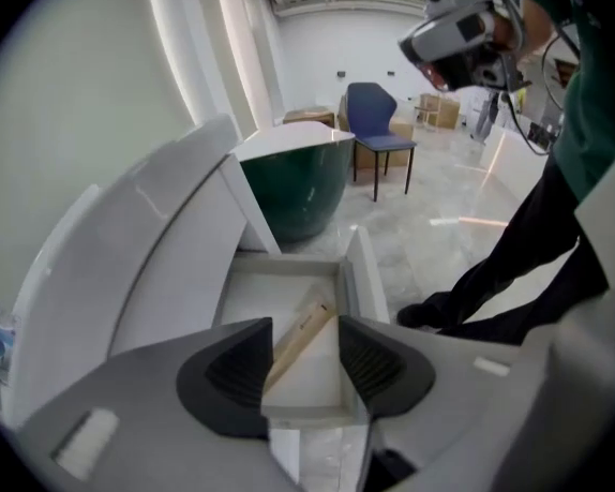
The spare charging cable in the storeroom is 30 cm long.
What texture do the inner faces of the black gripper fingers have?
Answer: They have a ribbed texture of fine parallel ridges.
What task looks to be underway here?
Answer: Handling a tan item in a drawer
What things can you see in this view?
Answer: A blue chair, a dark green rounded piece with a white top, an open drawer with a tan item in it, cardboard boxes, a person's legs and the black gripper fingers.
How far from the camera would you say pixel (441, 165) is? Use a full sentence.
Answer: In camera coordinates, pixel (441, 165) has a depth of 152.4 cm.
Is it the open drawer near (362, 281) or pixel (326, 187) that's closer to the camera? Use a full sentence.
Answer: Comparing the open drawer near (362, 281) with pixel (326, 187), the nearer to the camera is the open drawer near (362, 281).
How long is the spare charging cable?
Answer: The spare charging cable is 30 cm long.
